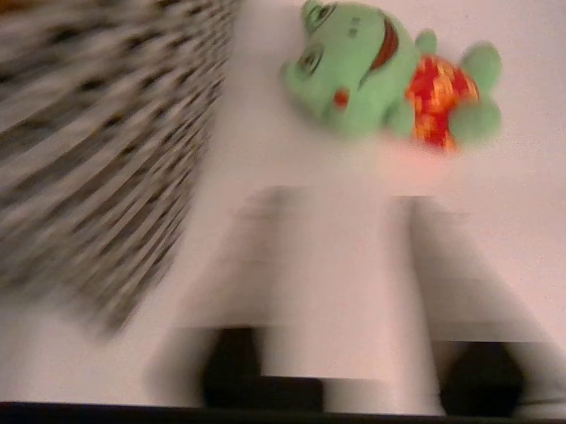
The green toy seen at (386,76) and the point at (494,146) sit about 14.1 cm from each other.
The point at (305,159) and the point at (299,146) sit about 1.4 cm from each other.
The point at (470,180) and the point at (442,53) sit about 15.6 cm from each other.
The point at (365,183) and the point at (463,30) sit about 24.0 cm from each other.
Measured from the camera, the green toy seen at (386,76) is 29.6 cm away.
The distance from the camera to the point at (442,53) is 39.9 cm.
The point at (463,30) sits 41.7 cm from the camera.
